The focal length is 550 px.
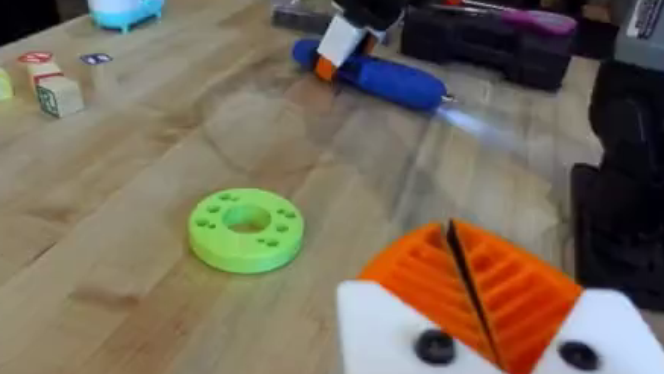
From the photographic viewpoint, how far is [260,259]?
1.296 feet

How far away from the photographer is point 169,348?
33.8cm

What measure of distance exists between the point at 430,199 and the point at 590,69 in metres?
0.500

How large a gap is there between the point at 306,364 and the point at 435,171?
0.278 metres

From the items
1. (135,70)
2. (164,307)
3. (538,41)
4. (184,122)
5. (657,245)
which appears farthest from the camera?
(538,41)

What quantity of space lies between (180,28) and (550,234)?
60.0 cm

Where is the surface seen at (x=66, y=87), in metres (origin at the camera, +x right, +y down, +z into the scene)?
(-0.269, -0.100, 0.556)

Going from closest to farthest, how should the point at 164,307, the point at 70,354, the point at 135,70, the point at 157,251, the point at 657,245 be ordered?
the point at 70,354, the point at 164,307, the point at 157,251, the point at 657,245, the point at 135,70

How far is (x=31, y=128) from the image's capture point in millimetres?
537

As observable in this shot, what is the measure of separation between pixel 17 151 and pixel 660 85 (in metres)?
0.536

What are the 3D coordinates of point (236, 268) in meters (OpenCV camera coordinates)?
(-0.069, 0.059, 0.397)

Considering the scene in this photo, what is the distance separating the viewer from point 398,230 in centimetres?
46.9

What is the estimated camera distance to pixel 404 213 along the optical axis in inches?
19.34

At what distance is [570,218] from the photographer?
1.690ft

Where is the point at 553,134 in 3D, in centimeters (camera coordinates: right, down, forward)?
(26.0, -6.1, 66.0)

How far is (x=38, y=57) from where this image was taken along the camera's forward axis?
1.985ft

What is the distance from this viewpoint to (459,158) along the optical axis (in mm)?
585

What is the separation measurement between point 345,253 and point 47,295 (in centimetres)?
21.5

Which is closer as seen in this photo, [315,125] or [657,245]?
[657,245]

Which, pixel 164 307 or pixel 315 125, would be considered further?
pixel 315 125

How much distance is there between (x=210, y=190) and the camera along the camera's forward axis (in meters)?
0.485

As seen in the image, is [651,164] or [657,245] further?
[657,245]

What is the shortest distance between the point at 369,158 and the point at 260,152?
0.363 feet
